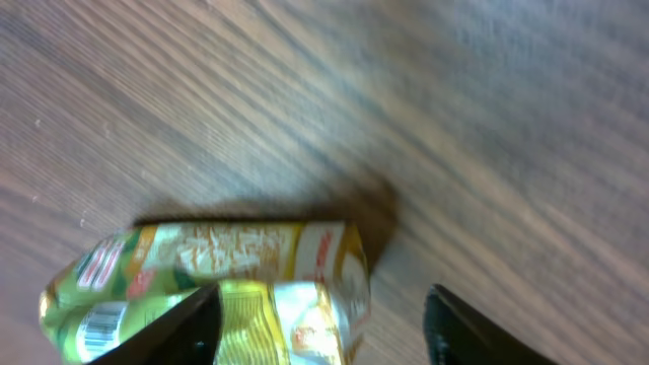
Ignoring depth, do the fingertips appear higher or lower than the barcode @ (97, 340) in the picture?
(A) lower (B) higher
B
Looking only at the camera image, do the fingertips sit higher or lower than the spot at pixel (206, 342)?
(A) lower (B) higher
B
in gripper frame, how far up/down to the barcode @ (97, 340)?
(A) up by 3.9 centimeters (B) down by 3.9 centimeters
B
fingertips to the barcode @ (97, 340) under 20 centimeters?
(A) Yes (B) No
A
